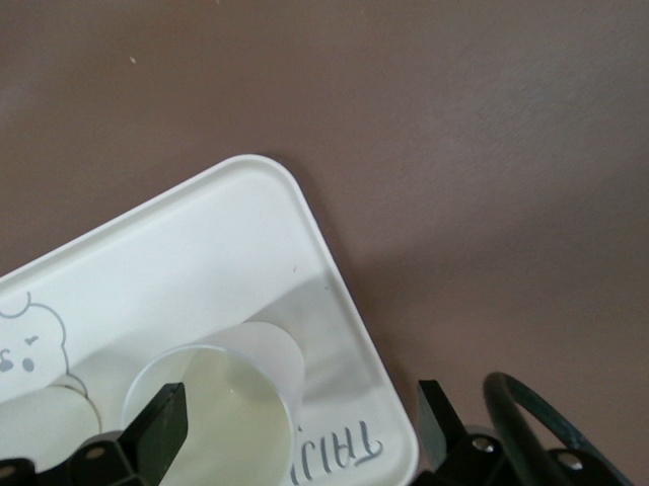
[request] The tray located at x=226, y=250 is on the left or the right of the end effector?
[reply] Hmm, left.
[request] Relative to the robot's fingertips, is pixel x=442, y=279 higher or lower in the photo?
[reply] Pixel x=442, y=279 is higher in the photo.
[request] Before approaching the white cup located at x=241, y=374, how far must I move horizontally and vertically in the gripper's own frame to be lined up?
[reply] Move 4.1 cm left and 3.0 cm down.
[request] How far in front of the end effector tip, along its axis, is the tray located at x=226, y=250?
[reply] 8.8 cm along the approach axis.
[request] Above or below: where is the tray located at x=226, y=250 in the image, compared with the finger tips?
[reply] In the image, the tray located at x=226, y=250 is above the finger tips.
